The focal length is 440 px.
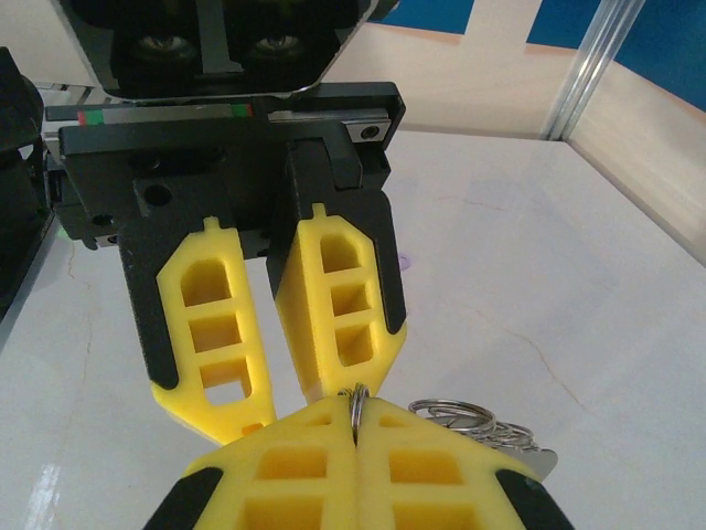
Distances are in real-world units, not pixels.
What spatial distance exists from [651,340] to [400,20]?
522mm

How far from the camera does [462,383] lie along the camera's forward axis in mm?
338

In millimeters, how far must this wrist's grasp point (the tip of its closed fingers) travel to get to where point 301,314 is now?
34

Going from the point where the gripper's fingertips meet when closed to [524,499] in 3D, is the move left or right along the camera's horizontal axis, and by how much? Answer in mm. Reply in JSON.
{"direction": "right", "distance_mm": 22}

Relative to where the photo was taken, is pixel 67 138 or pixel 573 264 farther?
pixel 573 264

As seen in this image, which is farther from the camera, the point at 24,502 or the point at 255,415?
the point at 24,502

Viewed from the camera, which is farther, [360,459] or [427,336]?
[427,336]

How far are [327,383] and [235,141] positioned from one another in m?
0.064

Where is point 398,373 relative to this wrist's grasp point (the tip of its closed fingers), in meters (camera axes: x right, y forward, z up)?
(0.036, 0.242, -0.050)

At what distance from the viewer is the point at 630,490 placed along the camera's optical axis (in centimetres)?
29.4

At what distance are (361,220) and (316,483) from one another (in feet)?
0.229

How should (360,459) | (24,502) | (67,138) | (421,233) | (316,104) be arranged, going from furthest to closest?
(421,233), (24,502), (316,104), (67,138), (360,459)

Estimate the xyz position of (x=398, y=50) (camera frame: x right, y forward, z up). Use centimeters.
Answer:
(7.3, 65.2, 32.4)

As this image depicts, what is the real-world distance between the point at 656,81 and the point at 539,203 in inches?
10.54

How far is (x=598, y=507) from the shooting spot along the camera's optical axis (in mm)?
282

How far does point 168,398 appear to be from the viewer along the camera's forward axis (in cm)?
9.5

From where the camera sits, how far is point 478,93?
72.6 centimetres

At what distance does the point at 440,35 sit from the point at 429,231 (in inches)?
13.89

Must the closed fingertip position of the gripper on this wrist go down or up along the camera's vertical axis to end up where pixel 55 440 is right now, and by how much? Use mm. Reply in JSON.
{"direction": "down", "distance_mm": 72}

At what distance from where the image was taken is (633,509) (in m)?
0.285

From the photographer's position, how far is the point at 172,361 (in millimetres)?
96

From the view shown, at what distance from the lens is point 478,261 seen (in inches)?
17.98

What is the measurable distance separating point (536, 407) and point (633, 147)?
515 millimetres

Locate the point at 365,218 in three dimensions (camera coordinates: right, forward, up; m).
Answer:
(0.004, 0.116, 0.013)

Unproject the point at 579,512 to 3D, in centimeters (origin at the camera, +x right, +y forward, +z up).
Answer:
(14.8, 27.8, -16.0)

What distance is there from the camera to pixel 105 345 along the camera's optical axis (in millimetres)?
312

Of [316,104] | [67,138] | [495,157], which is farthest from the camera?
[495,157]
